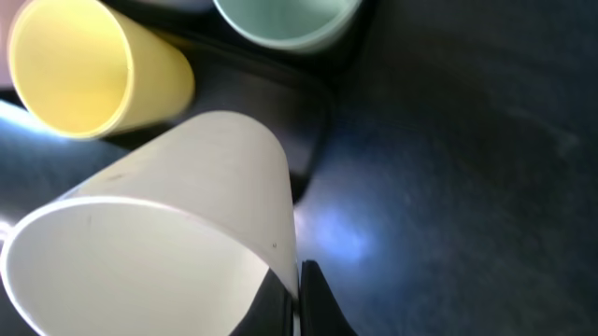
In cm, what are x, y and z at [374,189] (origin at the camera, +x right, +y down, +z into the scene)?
(5.6, 1.4, 22.3)

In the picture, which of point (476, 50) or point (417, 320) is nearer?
point (476, 50)

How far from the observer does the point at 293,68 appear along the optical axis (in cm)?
21.7

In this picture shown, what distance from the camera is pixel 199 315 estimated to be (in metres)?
0.11

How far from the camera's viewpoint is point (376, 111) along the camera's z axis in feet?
0.69

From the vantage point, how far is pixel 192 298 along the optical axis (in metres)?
0.11

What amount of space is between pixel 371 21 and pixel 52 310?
215mm

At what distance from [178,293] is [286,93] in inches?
6.08

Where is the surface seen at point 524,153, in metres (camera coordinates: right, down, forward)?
(0.151, -0.012, 0.202)

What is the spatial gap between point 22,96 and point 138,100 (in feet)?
0.18

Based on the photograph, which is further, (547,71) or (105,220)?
(547,71)

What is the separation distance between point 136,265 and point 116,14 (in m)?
0.12

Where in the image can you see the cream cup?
(177, 224)

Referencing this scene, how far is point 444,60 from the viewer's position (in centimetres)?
19.9

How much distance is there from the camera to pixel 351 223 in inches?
9.11

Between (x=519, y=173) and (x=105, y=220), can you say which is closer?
(x=105, y=220)

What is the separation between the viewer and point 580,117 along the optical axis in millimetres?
192

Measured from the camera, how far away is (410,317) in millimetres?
238
